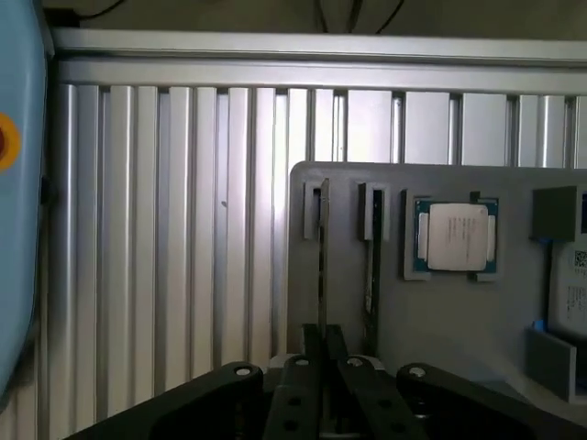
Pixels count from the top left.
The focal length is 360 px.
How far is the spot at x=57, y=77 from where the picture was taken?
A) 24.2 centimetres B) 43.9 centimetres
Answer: A) 24.2 centimetres
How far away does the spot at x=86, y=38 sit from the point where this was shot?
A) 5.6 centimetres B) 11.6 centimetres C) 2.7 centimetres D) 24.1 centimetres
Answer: D) 24.1 centimetres
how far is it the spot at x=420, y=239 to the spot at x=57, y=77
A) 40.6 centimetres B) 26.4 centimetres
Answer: B) 26.4 centimetres
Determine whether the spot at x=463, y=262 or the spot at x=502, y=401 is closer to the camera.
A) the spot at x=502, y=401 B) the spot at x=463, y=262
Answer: A) the spot at x=502, y=401
